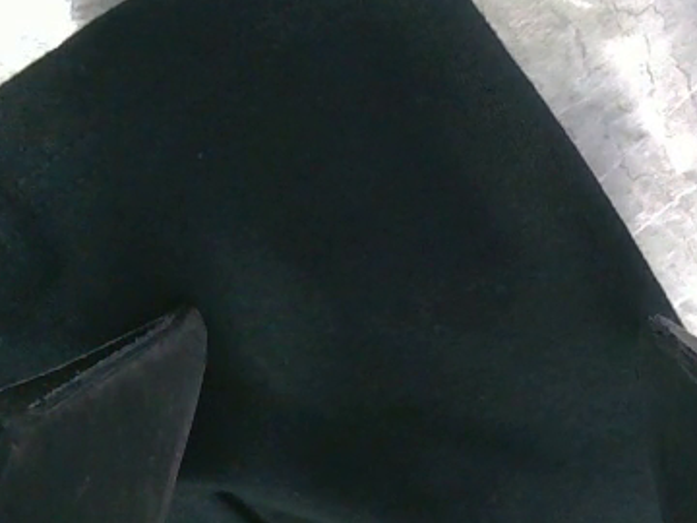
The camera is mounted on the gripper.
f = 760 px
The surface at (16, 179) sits 14.1 centimetres from the camera.
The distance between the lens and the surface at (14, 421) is 9.5 centimetres.
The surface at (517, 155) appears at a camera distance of 14.4 centimetres.
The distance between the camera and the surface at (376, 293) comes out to 15.6 centimetres.
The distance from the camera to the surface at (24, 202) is 14.3 centimetres.
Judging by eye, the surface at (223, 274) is 15.2 centimetres from the camera.
